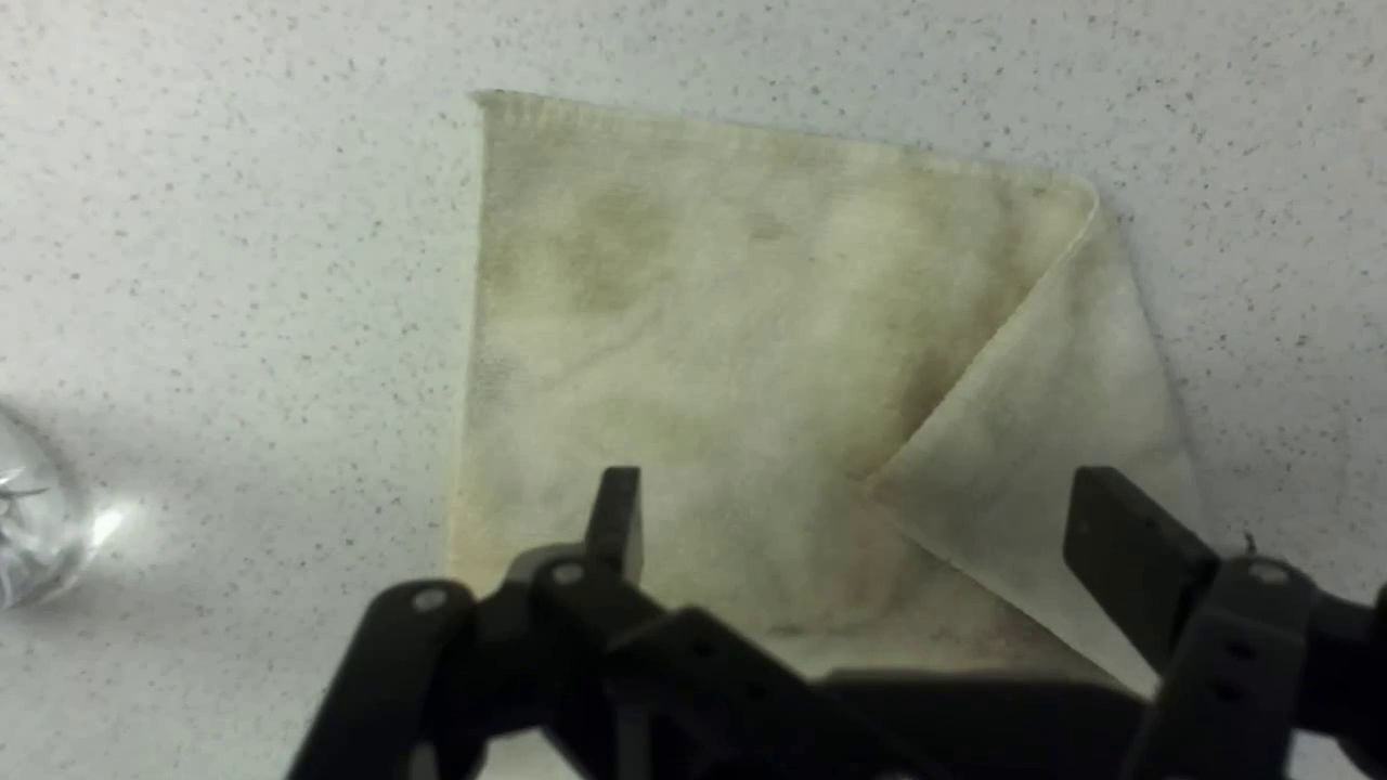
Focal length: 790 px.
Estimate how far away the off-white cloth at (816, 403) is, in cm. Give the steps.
Actual span ~ 22.0 cm
Edges: (473, 356), (1185, 455)
Span in the image = sqrt((1185 - 473)**2 + (455 - 356)**2) = 719 px
Depth = focal length * actual span / span in the image = 790 * 22.0 / 719 = 24.2 cm
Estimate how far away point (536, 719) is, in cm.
11.7
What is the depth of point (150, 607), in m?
0.26
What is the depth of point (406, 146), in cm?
22.4
